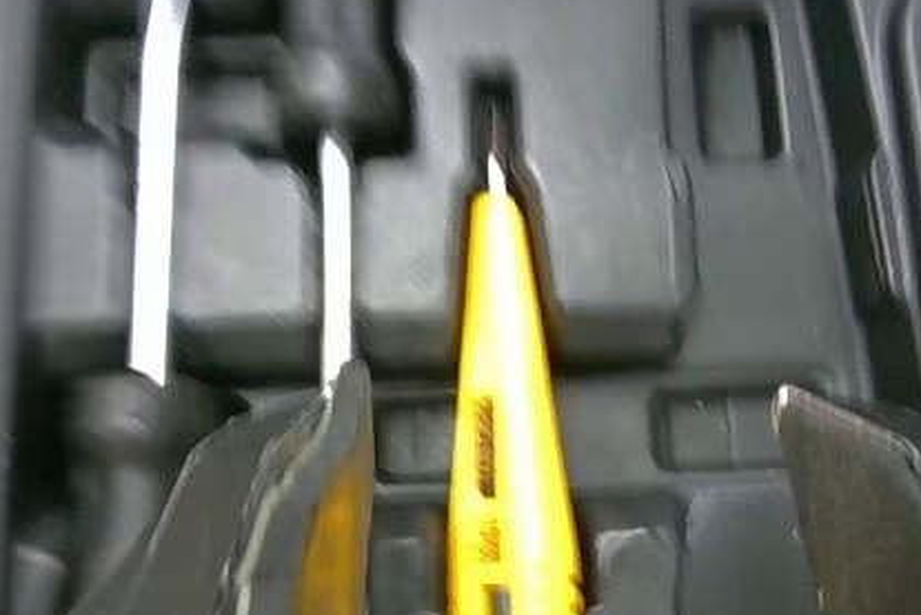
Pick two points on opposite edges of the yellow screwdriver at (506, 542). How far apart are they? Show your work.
Real span ≈ 1.7 cm
Endpoints: (446, 544), (575, 540)
Span in the image = √((575 - 446)² + (544 - 540)²) = 129 px
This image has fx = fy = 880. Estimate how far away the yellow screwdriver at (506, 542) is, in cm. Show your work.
Distance = focal length · real span / span in the image = 880 · 1.7 / 129 = 11.6 cm
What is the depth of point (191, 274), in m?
0.115
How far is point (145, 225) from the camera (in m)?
0.115
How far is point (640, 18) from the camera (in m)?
0.130
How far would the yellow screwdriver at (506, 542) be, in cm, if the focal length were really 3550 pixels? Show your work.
Distance = focal length · real span / span in the image = 3550 · 1.7 / 129 = 46.8 cm
